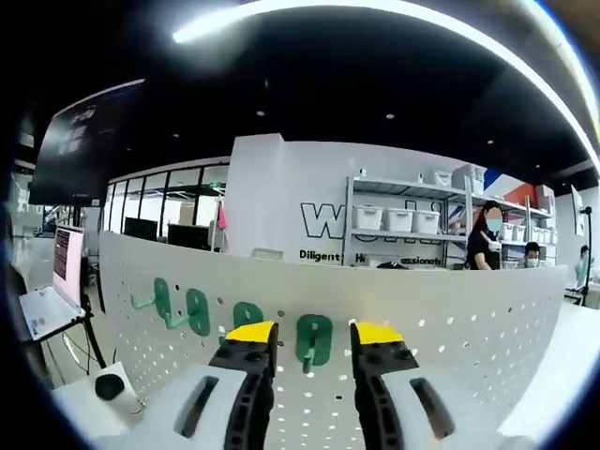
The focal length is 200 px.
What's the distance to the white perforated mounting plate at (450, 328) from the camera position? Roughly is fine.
0.1m.
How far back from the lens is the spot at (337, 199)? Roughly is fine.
2.6m.
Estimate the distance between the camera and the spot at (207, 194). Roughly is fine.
3.3m.
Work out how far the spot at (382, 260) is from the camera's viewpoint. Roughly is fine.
2.5m.
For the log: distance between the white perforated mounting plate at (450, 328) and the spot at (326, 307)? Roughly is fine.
0.1m.
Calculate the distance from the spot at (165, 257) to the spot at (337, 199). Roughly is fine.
2.5m.
